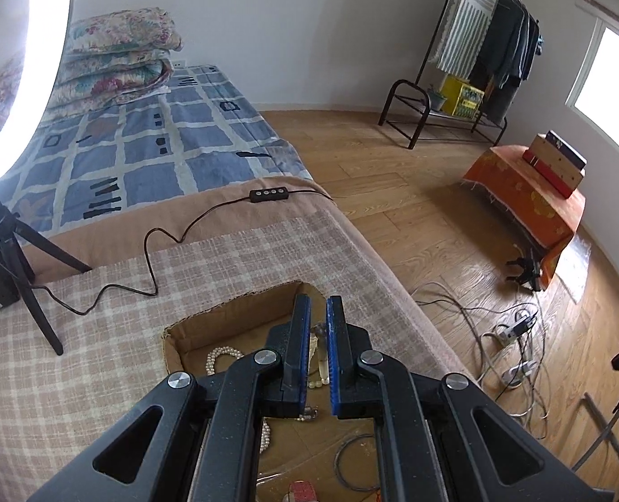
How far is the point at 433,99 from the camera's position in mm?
1495

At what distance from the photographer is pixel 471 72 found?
1600 millimetres

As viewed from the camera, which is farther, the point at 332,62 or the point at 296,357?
the point at 332,62

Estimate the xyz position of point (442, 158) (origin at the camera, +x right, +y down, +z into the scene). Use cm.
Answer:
(87.3, -59.8, 160.3)

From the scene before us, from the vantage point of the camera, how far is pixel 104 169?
46.1 cm

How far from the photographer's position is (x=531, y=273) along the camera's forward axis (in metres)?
0.89

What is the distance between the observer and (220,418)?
0.164ft

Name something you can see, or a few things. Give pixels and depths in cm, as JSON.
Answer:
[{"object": "box", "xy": [226, 313], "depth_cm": 26.7}]

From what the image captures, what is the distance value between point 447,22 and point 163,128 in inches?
63.39

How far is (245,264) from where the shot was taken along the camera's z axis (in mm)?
372

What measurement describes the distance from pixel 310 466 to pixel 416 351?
0.632 feet

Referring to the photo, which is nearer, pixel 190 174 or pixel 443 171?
pixel 190 174

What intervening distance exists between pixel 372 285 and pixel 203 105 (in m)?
0.74

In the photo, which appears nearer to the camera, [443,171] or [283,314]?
[283,314]

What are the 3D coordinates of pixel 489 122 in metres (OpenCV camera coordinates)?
(1.801, -1.255, 2.124)

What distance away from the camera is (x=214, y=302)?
325 mm

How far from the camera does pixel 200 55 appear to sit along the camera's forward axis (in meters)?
1.04

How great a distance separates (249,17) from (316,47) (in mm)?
453
